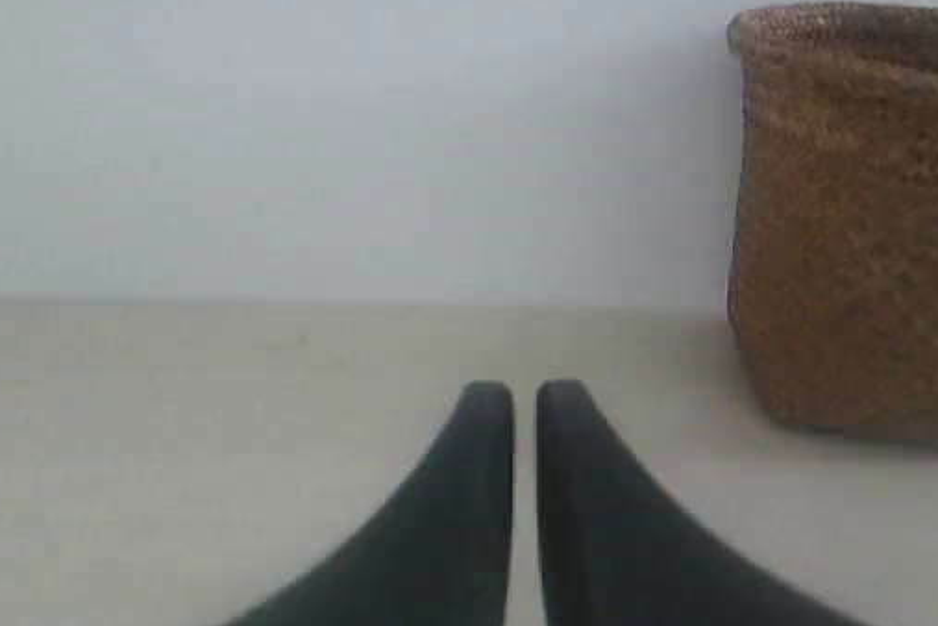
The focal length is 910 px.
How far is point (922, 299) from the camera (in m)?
0.507
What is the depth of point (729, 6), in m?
0.638
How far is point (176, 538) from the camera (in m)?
0.450
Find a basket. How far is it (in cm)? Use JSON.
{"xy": [913, 221], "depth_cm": 48.8}
